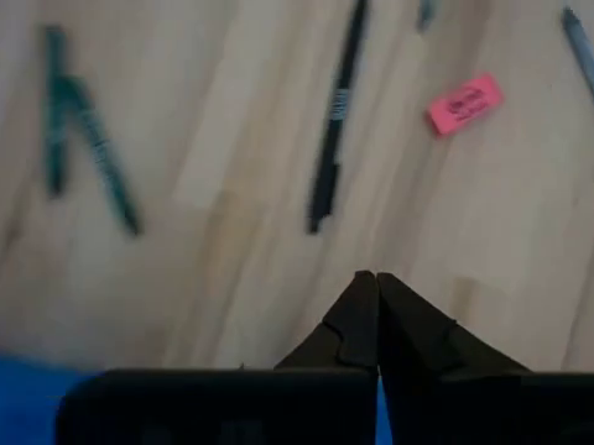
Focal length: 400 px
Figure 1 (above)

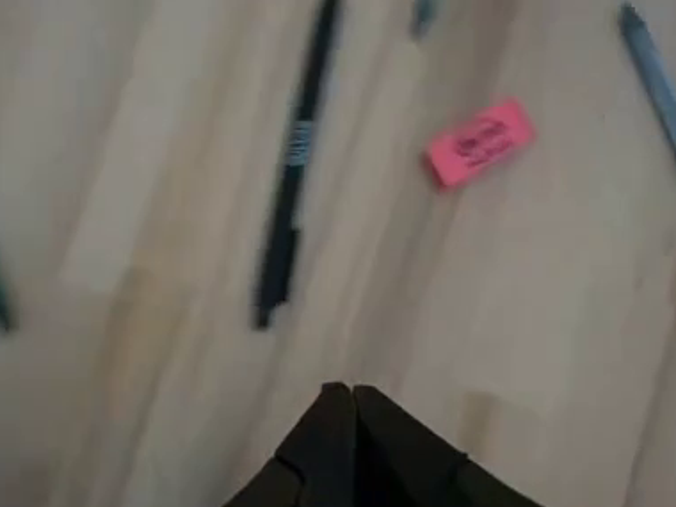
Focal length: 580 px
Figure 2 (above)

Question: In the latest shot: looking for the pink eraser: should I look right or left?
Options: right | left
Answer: right

